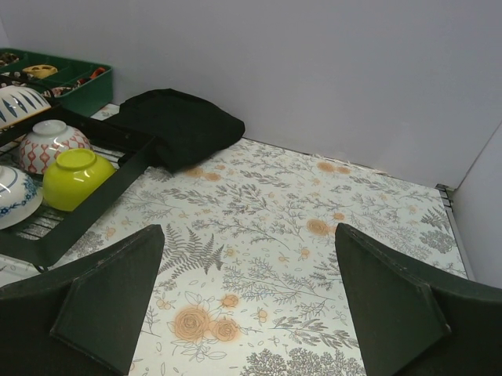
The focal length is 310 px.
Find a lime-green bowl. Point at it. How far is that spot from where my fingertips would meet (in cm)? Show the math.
Where the fingertips would meet: pixel (248, 231), depth ≈ 14.9 cm
Lime-green bowl: pixel (79, 171), depth ≈ 43.6 cm
Ahead = object depth − fingertip depth = 43.6 − 14.9 = 28.7 cm
Right of the fingertips ≈ -24.3 cm
Down from the fingertips ≈ -4.7 cm
Straight-line distance = √(ahead² + right² + down²) = √(28.7² + (-24.3)² + (-4.7)²) = 37.9 cm
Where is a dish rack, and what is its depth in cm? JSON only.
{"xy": [39, 240], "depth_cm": 34.5}
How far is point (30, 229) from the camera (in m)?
0.442
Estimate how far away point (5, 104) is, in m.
0.458
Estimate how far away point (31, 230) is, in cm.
44.0
